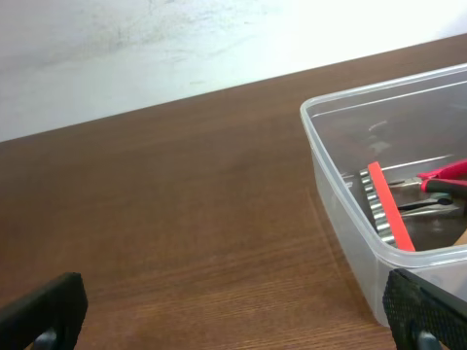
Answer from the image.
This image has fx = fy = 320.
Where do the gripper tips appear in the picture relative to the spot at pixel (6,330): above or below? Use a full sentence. In the picture, the gripper tips are above the spot at pixel (6,330).
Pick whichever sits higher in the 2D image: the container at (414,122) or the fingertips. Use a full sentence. The container at (414,122) is higher in the 2D image.
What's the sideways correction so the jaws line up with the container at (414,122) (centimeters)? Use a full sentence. Lining my fingers up with the container at (414,122) takes a sideways move of 17.5 centimeters right.
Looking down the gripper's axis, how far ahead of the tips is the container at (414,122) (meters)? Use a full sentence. Counting only the direction the gripper points, the container at (414,122) is ahead of the jaw tips by 0.231 meters.
